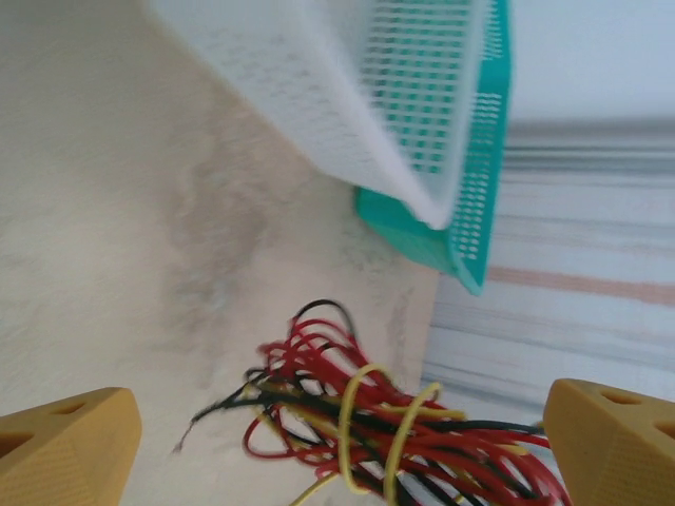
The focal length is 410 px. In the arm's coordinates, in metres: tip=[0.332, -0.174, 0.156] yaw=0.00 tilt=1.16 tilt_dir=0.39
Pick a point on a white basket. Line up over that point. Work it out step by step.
White basket: at (291, 60)
Spot straight below the gripper: (7, 324)
Offset right in the image ≈ 0.043 m
Offset up in the image ≈ 0.094 m
Image right, in the arm's axes = (cos(yaw), sin(yaw)) = (cos(0.00), sin(0.00)) = (1.000, 0.000)
Image up, in the arm's axes = (-sin(yaw), cos(yaw)) = (0.000, 1.000)
Move = offset right × image right + offset up × image up = 0.043 × (1.000, 0.000) + 0.094 × (0.000, 1.000) = (0.043, 0.094) m
Goal = tip + move = (0.332, -0.174) + (0.043, 0.094) = (0.375, -0.080) m
Length of the move = √(0.043² + 0.094²) = 0.103 m
Lined up before the move (within 0.02 m)? 0.103 ≥ 0.02, so no
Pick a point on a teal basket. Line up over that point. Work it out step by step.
Teal basket: at (439, 253)
Spot straight below the gripper: (7, 324)
Offset right in the image ≈ 0.291 m
Offset up in the image ≈ 0.005 m
Image right, in the arm's axes = (cos(yaw), sin(yaw)) = (cos(0.00), sin(0.00)) = (1.000, 0.000)
Image up, in the arm's axes = (-sin(yaw), cos(yaw)) = (0.000, 1.000)
Move = offset right × image right + offset up × image up = 0.291 × (1.000, 0.000) + 0.005 × (0.000, 1.000) = (0.291, 0.005) m
Goal = tip + move = (0.332, -0.174) + (0.291, 0.005) = (0.623, -0.169) m
Length of the move = √(0.291² + 0.005²) = 0.291 m
Lined up before the move (within 0.02 m)? 0.291 ≥ 0.02, so no
